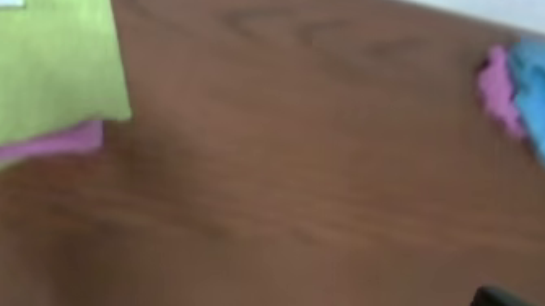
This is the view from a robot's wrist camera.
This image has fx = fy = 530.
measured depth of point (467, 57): 29.2 inches
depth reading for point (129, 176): 17.1 inches
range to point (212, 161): 18.9 inches
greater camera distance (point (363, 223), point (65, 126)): point (363, 223)
